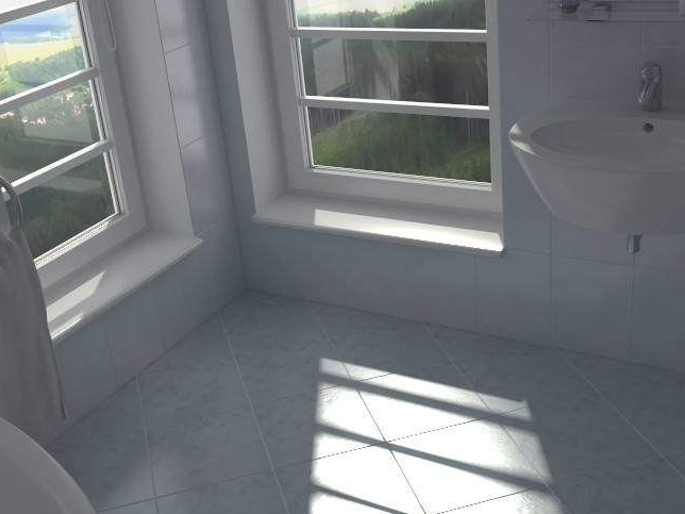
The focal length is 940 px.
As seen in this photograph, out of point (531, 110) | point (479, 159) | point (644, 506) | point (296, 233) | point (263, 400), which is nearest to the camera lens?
point (644, 506)

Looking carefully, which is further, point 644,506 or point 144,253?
point 144,253

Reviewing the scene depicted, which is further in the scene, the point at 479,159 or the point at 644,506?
the point at 479,159

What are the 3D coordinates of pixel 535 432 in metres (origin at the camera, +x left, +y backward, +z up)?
(-0.55, -2.72, -0.50)

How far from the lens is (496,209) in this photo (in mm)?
3224

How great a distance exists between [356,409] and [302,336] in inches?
19.5

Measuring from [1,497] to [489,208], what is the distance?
1837 mm

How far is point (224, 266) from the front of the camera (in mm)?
3546

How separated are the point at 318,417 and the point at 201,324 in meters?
0.78

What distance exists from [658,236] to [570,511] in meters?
0.86

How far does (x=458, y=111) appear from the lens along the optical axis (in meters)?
3.15

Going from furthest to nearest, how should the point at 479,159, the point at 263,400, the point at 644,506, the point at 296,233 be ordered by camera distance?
the point at 296,233
the point at 479,159
the point at 263,400
the point at 644,506

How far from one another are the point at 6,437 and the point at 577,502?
4.62 feet

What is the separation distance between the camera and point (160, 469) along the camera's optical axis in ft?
8.90

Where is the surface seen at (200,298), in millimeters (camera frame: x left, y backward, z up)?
(520, -3440, -151)

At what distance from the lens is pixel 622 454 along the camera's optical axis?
260 centimetres

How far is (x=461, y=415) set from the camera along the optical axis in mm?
2823

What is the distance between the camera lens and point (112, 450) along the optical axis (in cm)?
281

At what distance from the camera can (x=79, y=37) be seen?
3006 millimetres

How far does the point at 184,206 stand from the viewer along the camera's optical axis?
10.9ft

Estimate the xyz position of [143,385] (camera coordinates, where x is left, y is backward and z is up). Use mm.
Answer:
(662, -3123, -427)

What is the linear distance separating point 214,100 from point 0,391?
51.0 inches
